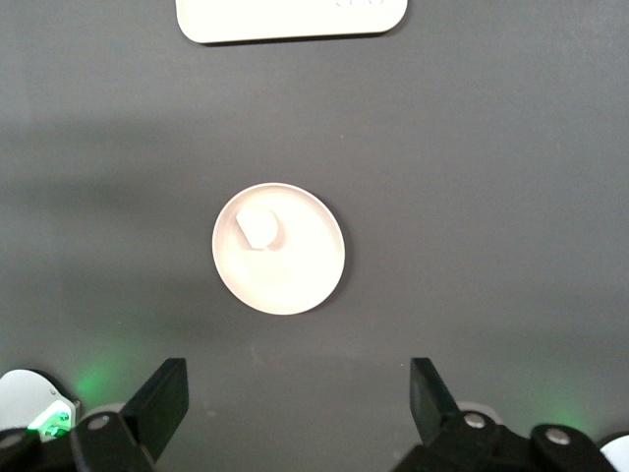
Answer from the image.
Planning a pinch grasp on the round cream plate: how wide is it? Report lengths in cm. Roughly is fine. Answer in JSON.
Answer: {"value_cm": 20}
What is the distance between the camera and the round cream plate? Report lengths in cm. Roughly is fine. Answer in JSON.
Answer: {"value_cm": 57}
